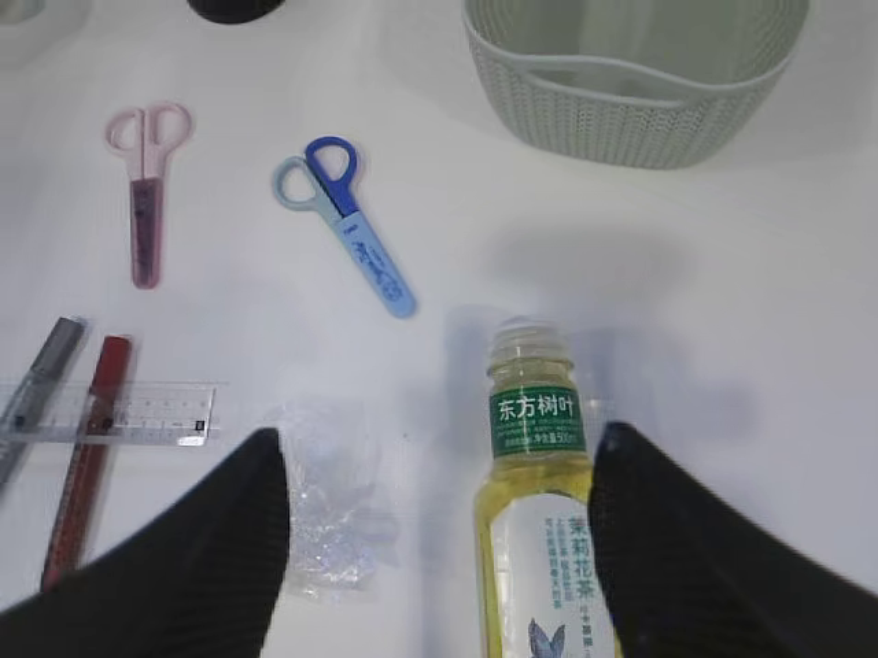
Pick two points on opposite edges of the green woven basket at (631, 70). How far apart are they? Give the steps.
True size ≈ 13.1 cm
Opposite edges: (482, 84), (774, 84)
Apparent size = 774 - 482 = 292 px
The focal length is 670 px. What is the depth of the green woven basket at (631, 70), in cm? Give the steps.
Distance = focal length * true size / apparent size = 670 * 13.1 / 292 = 30.1 cm
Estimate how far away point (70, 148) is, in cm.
43.1
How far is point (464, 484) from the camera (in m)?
0.33
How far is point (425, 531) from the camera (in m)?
0.32
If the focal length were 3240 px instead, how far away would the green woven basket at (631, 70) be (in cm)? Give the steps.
Distance = focal length * true size / apparent size = 3240 * 13.1 / 292 = 145.4 cm
